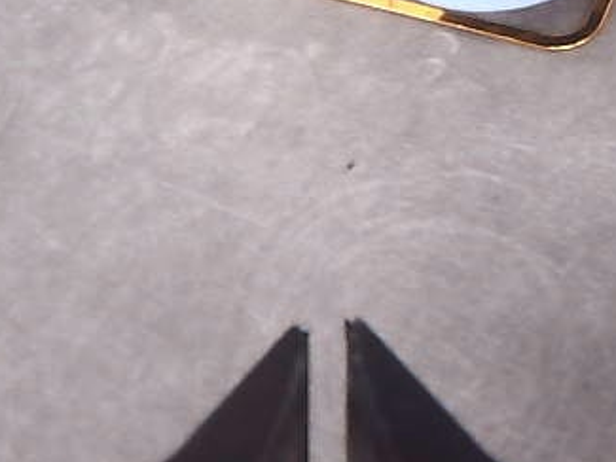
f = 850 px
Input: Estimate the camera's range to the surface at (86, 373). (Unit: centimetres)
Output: 28.0 cm
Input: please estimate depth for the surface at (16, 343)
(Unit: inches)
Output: 11.6 in
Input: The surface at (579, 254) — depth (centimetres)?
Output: 24.9 cm
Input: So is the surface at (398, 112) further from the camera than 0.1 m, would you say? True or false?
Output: True
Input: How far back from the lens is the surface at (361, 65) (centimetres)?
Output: 30.6 cm
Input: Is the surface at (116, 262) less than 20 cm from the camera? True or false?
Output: False
